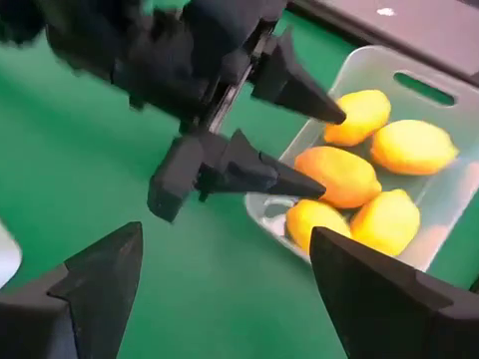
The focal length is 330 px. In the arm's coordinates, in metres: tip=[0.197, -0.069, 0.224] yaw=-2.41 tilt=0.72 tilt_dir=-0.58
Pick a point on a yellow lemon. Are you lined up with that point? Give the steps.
Yellow lemon: pixel (365, 105)
Where the gripper would land if lowered straight down: (262, 273)
Offset right in the picture ≈ 0.107 m
Offset up in the picture ≈ 0.147 m
Picture right, in the arm's axes = (cos(yaw), sin(yaw)) = (cos(-2.41), sin(-2.41)) = (-0.744, -0.668)
Picture up, in the arm's axes = (-sin(yaw), cos(yaw)) = (0.668, -0.744)
Move = offset right · picture right + offset up · picture up = 0.107 · (-0.744, -0.668) + 0.147 · (0.668, -0.744) = (0.019, -0.181) m
New position = tip + move = (0.197, -0.069) + (0.019, -0.181) = (0.216, -0.250) m
Distance to move = √(0.019² + (-0.181)²) = 0.182 m
Lined up (within 0.02 m)? 0.182 ≥ 0.02, so no
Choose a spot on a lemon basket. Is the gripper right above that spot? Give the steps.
Lemon basket: pixel (474, 115)
Where the gripper would land if lowered straight down: (262, 273)
Offset right in the picture ≈ 0.188 m
Offset up in the picture ≈ 0.124 m
Picture right, in the arm's axes = (cos(yaw), sin(yaw)) = (cos(-2.41), sin(-2.41)) = (-0.744, -0.668)
Picture up, in the arm's axes = (-sin(yaw), cos(yaw)) = (0.668, -0.744)
Move = offset right · picture right + offset up · picture up = 0.188 · (-0.744, -0.668) + 0.124 · (0.668, -0.744) = (-0.057, -0.218) m
New position = tip + move = (0.197, -0.069) + (-0.057, -0.218) = (0.140, -0.287) m
Distance to move = √((-0.057)² + (-0.218)²) = 0.225 m
Lined up (within 0.02 m)? 0.225 ≥ 0.02, so no
